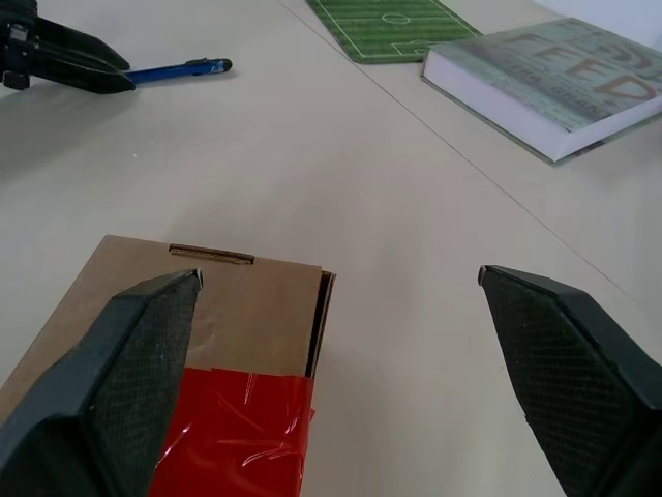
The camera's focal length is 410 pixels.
Compute the depth of the spot at (539, 284) in camera coordinates. Answer in a sentence.
Looking through the camera, the spot at (539, 284) is about 8.1 cm away.
Are the camera and the tape near (233, 436) separated by more than 26 cm? True or false?
False
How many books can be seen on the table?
There is one book.
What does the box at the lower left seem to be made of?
It seems to be made of cardboard.
What's the camera's distance to the spot at (459, 125)? Answer in a sentence.
The depth at the spot at (459, 125) is 35.8 cm.
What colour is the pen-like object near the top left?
It is blue with a dark end.
